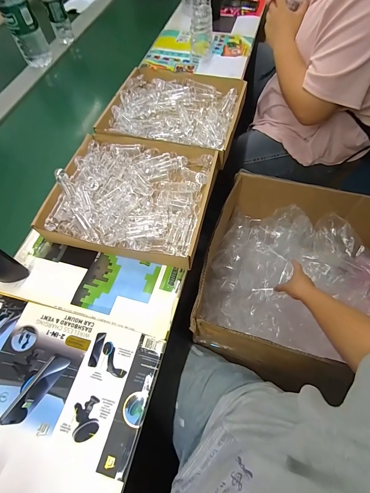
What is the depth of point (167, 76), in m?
0.642
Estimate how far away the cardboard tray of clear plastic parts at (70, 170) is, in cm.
53.6
